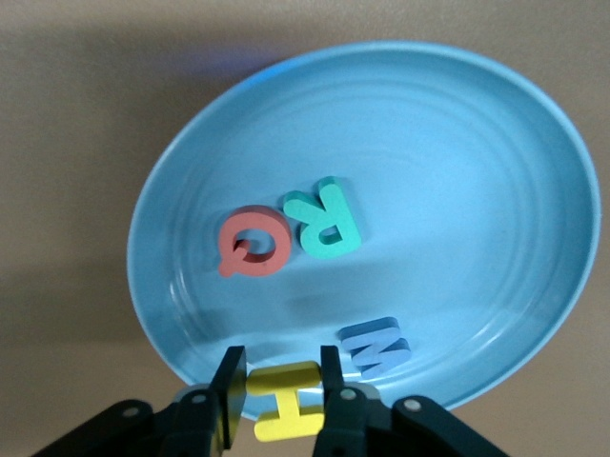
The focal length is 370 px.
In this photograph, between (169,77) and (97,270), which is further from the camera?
(97,270)

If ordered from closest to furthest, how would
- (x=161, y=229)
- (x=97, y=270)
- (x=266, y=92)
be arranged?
(x=266, y=92) → (x=161, y=229) → (x=97, y=270)

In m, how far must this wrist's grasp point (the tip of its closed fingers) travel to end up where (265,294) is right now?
0.03

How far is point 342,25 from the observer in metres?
0.13

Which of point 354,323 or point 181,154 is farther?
point 354,323

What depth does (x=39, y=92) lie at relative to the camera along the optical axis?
135mm

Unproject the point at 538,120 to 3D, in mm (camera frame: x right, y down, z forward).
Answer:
(82, -39, 129)

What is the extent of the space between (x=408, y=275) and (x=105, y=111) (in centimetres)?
14.9

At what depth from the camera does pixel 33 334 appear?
0.19m

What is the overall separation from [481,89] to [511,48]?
0.03 m

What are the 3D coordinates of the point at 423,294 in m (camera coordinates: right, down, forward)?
(0.059, 0.033, 0.185)

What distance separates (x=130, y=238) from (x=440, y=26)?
5.44 inches

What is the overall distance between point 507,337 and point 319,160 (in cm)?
13.3

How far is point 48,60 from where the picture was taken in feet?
0.43

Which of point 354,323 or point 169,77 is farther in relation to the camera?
point 354,323

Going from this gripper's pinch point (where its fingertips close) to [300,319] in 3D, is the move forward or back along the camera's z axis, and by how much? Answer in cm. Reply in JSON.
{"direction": "forward", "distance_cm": 2.5}

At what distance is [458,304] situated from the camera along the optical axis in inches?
7.38

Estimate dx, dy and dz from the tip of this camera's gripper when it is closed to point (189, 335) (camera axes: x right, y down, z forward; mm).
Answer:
(-46, -9, 13)

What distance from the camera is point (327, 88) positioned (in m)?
0.13

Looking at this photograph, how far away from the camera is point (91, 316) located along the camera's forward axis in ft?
0.61

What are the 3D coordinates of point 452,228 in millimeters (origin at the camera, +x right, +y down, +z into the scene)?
(66, -1, 168)

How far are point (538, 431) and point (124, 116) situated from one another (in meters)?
0.32

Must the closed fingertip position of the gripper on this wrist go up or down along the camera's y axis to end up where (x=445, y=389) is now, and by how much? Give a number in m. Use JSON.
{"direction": "down", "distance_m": 0.028}

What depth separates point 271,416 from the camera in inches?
6.05

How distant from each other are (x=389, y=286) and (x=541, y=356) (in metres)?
0.12

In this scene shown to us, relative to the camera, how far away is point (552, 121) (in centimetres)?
12.6

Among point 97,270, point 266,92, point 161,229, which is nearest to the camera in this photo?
point 266,92
